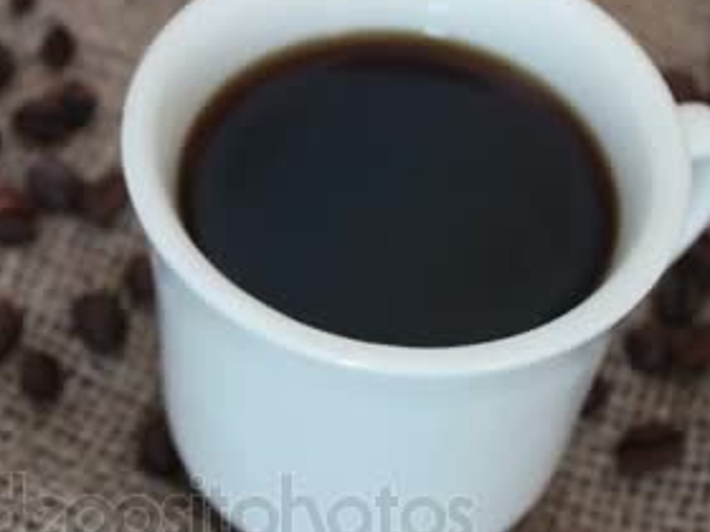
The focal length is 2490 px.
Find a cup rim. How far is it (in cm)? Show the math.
Pixel: (376, 353)
Edge pixels: (122, 135), (680, 226)
Span in the image = sqrt((680 - 122)^2 + (226 - 135)^2) = 565 px
Actual span: about 7.8 cm
Depth = focal length * actual span / span in the image = 2490 * 7.8 / 565 = 34.4 cm
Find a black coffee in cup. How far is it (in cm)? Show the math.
Pixel: (399, 191)
Edge pixels: (186, 160), (612, 226)
Span in the image = sqrt((612 - 186)^2 + (226 - 160)^2) = 431 px
Actual span: about 6.5 cm
Depth = focal length * actual span / span in the image = 2490 * 6.5 / 431 = 37.6 cm
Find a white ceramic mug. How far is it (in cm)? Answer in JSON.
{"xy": [368, 401], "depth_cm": 34.9}
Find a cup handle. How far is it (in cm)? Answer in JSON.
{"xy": [708, 165], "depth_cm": 36.7}
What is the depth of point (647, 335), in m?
0.427
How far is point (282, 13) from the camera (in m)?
0.378
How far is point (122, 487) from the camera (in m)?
0.415
